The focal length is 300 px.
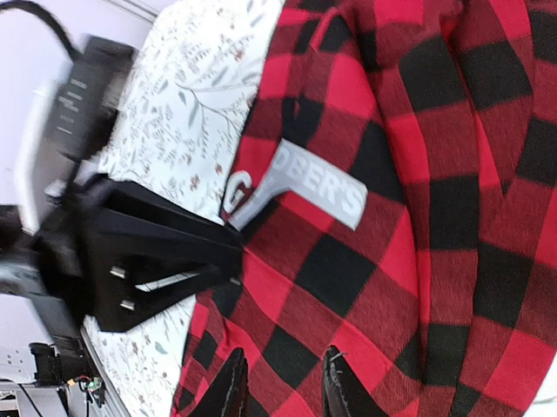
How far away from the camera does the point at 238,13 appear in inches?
12.68

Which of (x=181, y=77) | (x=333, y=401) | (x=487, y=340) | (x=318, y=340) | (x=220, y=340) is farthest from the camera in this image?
(x=181, y=77)

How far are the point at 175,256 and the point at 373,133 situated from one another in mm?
123

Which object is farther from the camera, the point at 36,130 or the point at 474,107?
the point at 474,107

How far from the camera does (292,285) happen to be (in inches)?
6.90

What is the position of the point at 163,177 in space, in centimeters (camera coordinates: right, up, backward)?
(-14.6, 3.7, -35.0)

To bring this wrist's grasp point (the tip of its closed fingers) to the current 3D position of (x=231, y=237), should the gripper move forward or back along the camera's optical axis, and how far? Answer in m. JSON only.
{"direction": "forward", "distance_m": 0.061}

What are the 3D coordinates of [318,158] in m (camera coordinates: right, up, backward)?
(0.025, 0.031, -0.185)

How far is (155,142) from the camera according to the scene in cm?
38.4

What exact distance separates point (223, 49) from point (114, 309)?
313 millimetres

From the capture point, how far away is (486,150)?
128 mm

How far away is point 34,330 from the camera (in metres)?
0.53

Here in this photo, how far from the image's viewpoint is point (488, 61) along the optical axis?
0.12 meters

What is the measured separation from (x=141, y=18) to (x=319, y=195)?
67.6 centimetres

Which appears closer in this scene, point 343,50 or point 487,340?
point 487,340

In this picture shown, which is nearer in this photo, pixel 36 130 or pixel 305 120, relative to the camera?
pixel 36 130

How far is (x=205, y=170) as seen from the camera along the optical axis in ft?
0.97

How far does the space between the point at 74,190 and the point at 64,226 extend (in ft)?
0.12

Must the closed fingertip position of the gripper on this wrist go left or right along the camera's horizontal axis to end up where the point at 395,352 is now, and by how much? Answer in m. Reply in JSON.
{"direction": "right", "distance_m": 0.059}

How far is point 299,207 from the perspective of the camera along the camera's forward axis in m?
0.19

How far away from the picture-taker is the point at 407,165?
15.5 cm

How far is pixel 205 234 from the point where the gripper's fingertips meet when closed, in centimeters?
7.9

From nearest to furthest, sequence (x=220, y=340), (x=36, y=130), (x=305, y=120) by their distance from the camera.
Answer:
1. (x=36, y=130)
2. (x=305, y=120)
3. (x=220, y=340)

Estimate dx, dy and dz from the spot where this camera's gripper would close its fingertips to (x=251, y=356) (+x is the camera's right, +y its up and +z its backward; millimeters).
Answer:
(-23, -62, -113)

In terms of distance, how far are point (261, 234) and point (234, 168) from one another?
0.259 ft

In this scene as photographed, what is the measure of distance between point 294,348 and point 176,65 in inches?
16.28

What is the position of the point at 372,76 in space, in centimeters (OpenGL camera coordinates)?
(6.3, 8.9, -18.3)
